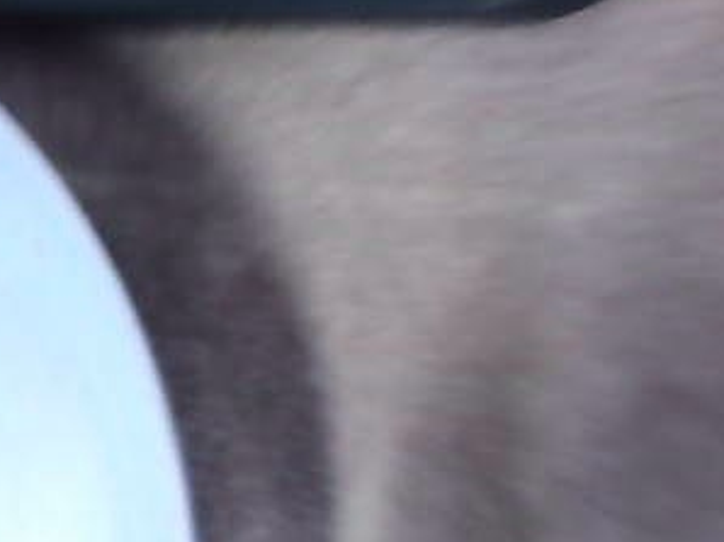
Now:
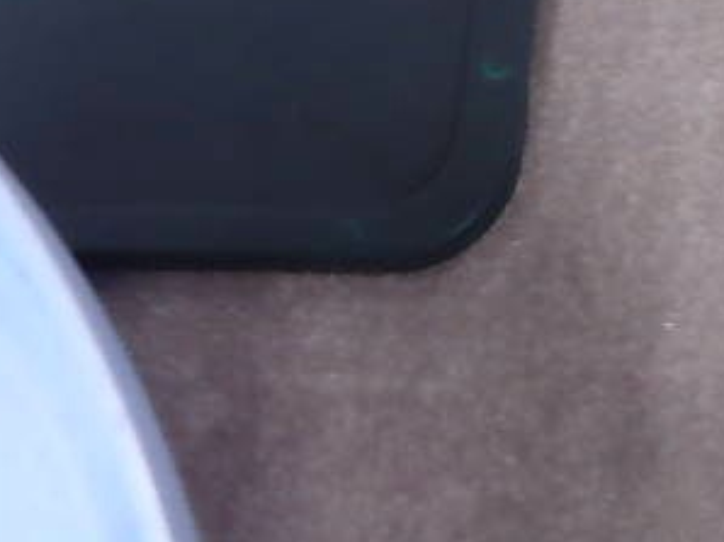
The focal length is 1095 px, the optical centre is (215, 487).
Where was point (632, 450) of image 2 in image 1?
out of view
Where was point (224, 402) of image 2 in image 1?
[266, 230]
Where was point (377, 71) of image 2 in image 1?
out of view
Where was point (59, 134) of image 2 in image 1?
out of view
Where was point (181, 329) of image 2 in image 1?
[203, 118]
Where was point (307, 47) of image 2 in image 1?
out of view
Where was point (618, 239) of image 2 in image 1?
out of view
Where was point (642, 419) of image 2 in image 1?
out of view
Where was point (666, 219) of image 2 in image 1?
out of view
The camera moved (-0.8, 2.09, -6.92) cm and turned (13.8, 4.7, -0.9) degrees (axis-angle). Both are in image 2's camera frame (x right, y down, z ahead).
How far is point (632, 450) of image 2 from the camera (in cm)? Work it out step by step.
Same point in image 1: out of view, so can't triangulate
Depth ≈ 20.8 cm
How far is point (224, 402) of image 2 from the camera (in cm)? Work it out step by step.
Same point in image 1: (266, 230)
Lens distortion: small
With the camera's turn undone = (266, 230) rotated by (-13.8, -4.7, 0.9) degrees = (177, 499)
Shift in y = 499 - 402 = 97 px
Pixels from centre = 499 - 487 = 12 px
Depth = (focal length × move down - pixels from centre × move ahead) / shift = (1095 × 2.09 - 12 × (-6.92)) / 97 = (2288.55 - (-83.04)) / 97 = 2371.59 / 97 = 24.4 cm
